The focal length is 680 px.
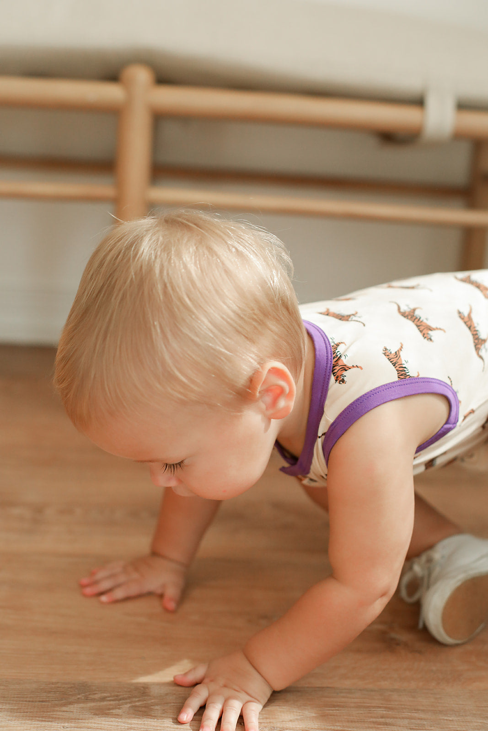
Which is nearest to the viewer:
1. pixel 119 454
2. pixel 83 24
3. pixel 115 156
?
pixel 119 454

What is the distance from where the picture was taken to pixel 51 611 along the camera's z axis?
604mm

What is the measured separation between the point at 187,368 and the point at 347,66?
0.78m

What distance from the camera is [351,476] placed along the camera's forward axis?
1.63 ft

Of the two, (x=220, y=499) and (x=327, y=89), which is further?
(x=327, y=89)

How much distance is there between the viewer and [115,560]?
68cm

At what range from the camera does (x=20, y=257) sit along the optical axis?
144 cm

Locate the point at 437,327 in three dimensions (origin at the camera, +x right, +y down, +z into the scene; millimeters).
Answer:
(170, -34, 595)

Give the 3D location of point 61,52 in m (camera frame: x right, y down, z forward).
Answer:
(-0.27, -0.46, 0.99)

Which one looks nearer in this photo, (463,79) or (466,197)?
(463,79)

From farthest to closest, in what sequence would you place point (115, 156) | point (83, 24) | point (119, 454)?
point (115, 156), point (83, 24), point (119, 454)

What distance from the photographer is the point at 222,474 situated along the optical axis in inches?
18.9

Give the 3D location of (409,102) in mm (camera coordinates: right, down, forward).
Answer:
(260, -413, 1062)

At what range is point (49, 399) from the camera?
1132mm

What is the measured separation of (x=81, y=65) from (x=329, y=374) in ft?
2.39

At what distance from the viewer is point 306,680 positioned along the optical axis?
54 centimetres

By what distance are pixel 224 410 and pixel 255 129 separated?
3.67 feet

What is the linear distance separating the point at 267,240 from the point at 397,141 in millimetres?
927

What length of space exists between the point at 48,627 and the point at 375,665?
279 mm

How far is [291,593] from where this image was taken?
65cm

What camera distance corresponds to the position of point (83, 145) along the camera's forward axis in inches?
55.4

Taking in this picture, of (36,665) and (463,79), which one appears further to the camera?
(463,79)

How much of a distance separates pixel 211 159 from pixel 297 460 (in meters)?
1.00
